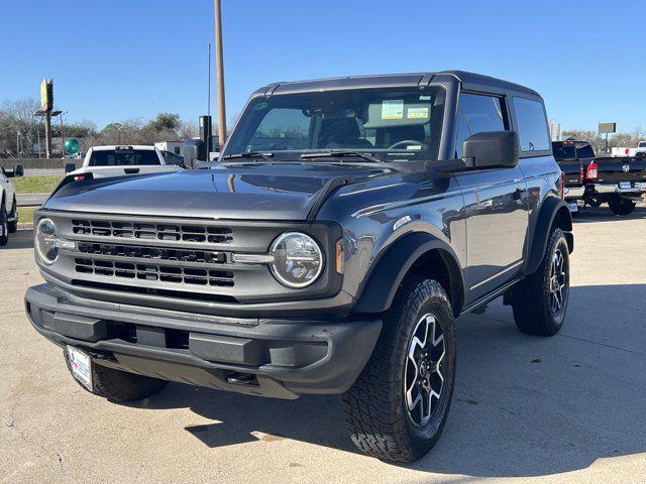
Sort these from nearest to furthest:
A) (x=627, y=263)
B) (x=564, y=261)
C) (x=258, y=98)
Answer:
(x=258, y=98)
(x=564, y=261)
(x=627, y=263)

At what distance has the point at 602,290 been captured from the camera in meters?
7.53

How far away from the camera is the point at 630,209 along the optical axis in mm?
17000

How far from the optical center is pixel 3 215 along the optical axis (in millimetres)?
11312

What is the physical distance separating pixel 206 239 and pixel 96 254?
2.16 ft

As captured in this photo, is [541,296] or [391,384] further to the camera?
[541,296]

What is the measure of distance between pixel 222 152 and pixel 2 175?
949 cm

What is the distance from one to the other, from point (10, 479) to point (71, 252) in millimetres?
1104

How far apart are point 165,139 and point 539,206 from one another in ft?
193

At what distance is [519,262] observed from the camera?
16.4 ft

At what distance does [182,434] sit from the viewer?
3.69 m

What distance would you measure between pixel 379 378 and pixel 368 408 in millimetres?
161

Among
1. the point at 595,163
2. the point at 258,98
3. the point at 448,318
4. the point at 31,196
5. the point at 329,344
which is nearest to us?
the point at 329,344

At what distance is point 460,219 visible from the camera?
12.7ft

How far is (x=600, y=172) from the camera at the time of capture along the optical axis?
624 inches

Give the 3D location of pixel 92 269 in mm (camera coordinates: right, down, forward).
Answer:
(-1106, 133, 3209)

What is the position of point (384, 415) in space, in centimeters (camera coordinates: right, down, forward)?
(28, 79, 303)

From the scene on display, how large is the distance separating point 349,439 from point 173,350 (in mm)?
1221

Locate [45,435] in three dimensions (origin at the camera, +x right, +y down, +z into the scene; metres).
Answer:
(-1.51, 1.06, 3.66)

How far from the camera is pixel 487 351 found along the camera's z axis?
525cm

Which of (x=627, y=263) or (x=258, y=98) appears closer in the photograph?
(x=258, y=98)

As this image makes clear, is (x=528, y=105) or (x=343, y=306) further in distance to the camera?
(x=528, y=105)

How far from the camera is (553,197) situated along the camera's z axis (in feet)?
18.6
